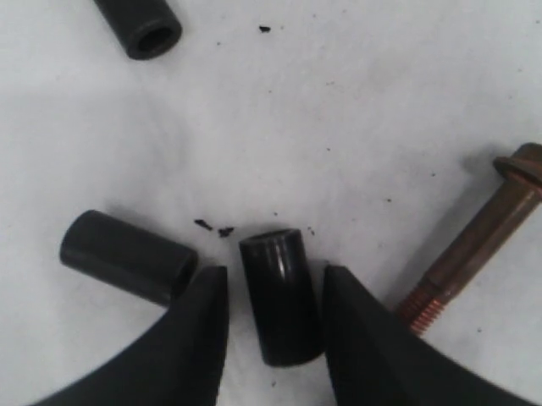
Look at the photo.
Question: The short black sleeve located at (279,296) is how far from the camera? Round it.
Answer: 11 cm

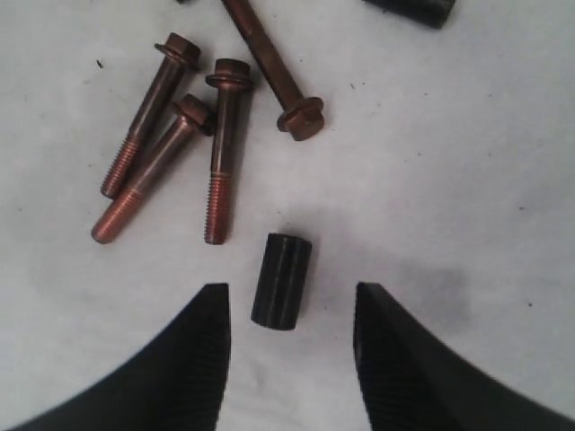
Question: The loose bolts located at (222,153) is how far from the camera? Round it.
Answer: 17 cm

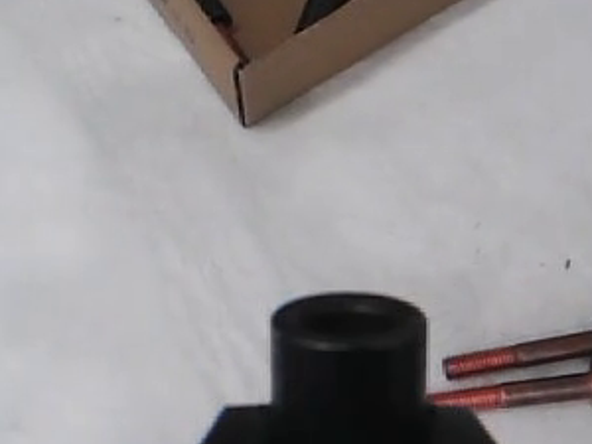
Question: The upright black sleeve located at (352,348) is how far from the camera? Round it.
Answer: 10 cm

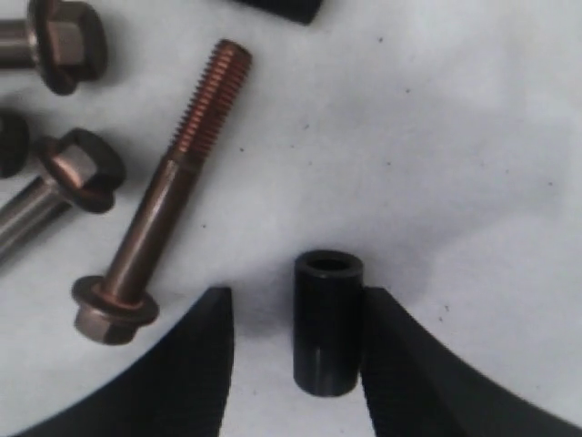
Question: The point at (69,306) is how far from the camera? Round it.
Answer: 11 cm

